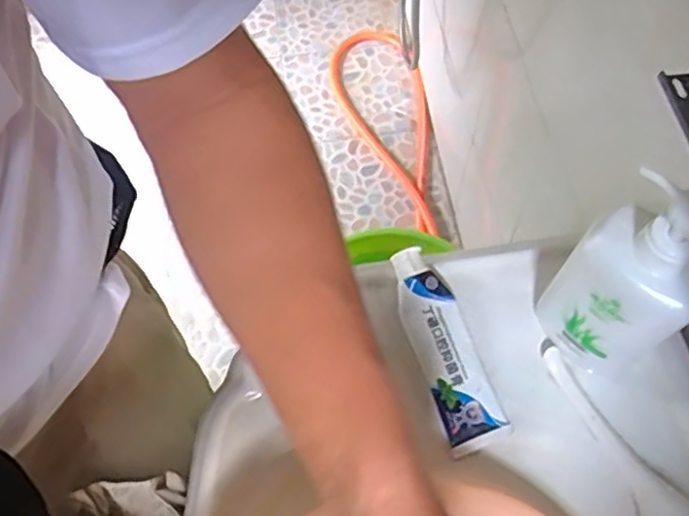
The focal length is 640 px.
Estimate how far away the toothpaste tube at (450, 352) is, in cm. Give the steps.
Opposite edges: (400, 251), (484, 447)
True size ≈ 18.4 cm
Size in the image = √((484 − 400)² + (447 − 251)²) = 213 px
Depth = focal length × true size / size in the image = 640 × 18.4 / 213 = 55.3 cm
